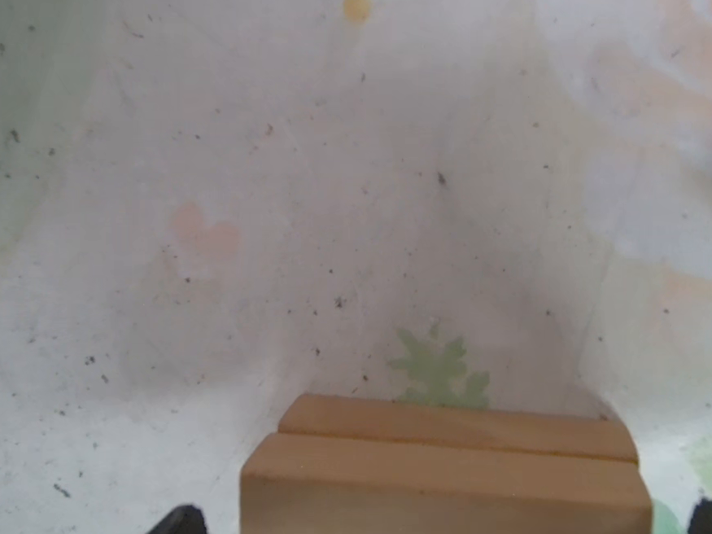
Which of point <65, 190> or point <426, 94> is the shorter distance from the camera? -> point <426, 94>
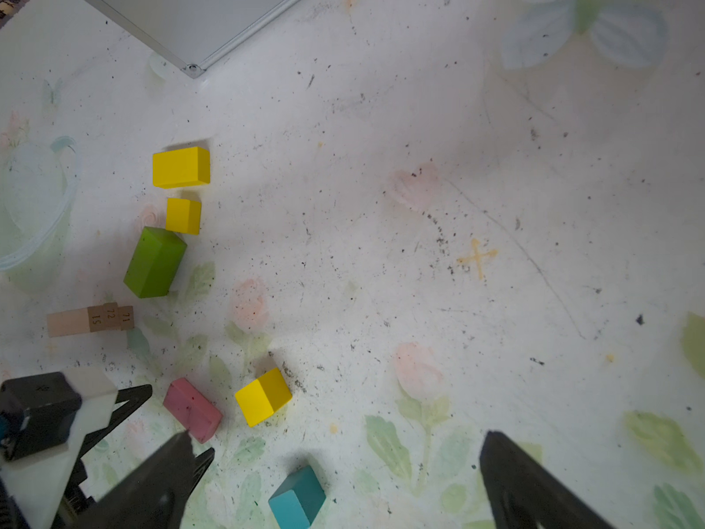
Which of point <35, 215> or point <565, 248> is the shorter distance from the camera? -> point <565, 248>
